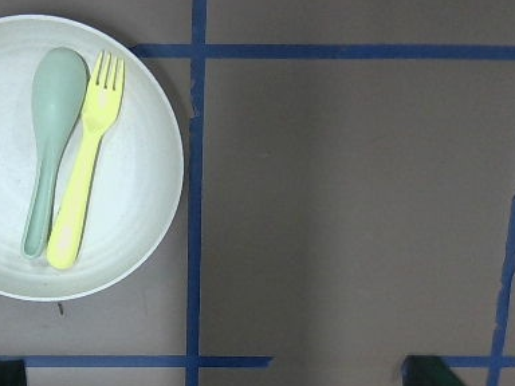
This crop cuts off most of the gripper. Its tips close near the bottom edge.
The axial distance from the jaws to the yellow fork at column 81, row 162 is 28.6 centimeters.
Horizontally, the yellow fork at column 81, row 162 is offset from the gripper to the left.
